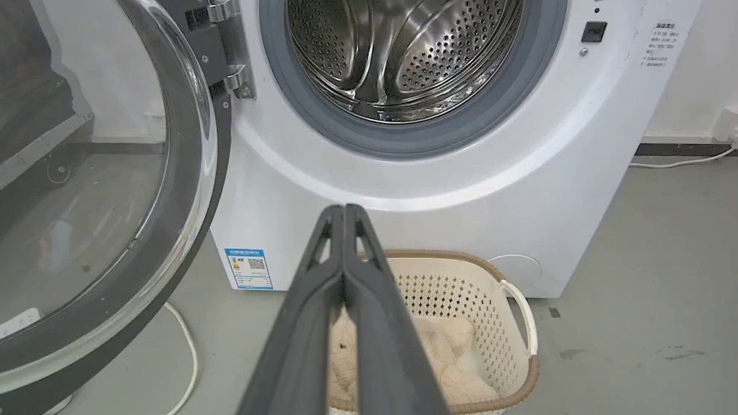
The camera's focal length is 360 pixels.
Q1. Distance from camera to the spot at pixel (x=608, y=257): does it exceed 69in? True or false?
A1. False

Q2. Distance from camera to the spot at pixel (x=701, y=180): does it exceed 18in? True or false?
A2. True

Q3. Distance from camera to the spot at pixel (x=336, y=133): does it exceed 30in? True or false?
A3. False

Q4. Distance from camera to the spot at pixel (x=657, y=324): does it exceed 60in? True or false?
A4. False

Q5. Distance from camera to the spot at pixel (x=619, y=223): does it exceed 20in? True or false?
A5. True

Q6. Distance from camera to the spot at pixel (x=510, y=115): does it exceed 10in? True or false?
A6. True

